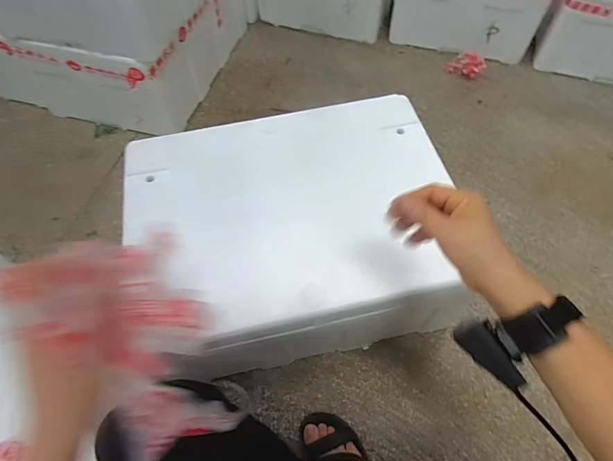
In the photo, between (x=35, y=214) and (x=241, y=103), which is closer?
(x=35, y=214)

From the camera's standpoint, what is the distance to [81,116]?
1136 millimetres

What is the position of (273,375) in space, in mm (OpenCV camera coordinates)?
(-65, 289, 781)

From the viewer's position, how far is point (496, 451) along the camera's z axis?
702mm

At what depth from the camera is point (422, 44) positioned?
1.301 metres

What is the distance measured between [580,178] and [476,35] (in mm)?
535

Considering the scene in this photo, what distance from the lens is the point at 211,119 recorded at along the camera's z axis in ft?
3.907

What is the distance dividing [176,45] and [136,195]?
19.45 inches

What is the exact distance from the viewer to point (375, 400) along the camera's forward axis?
2.471ft

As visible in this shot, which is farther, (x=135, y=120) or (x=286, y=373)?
(x=135, y=120)

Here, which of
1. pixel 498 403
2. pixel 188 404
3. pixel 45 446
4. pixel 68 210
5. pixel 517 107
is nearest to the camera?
pixel 45 446

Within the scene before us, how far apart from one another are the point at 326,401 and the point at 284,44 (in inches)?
45.72

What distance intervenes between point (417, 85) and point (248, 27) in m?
0.609

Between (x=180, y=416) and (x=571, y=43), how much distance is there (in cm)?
137.4

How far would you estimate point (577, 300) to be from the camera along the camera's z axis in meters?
0.844

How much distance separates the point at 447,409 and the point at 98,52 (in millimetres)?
1066

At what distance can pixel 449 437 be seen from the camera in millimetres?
715

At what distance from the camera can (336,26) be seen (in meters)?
1.337

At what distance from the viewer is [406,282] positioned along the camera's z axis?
57.8 cm

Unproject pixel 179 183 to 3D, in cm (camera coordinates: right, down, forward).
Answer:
(-23.5, -8.7, 72.7)

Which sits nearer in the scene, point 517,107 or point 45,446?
point 45,446

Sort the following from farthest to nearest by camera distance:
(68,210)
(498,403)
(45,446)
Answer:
(68,210), (498,403), (45,446)

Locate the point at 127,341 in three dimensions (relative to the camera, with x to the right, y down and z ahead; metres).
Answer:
(-0.141, 0.087, 0.308)
